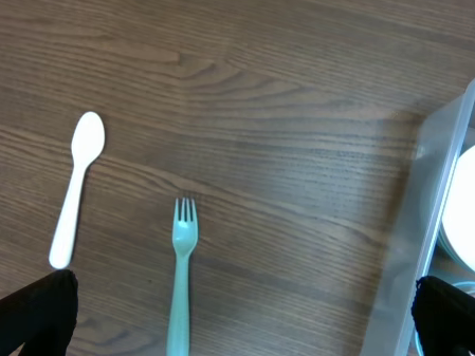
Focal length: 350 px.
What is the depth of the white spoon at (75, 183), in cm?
34.8
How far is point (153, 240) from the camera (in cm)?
34.4
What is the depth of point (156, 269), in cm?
34.2
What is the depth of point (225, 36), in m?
0.358
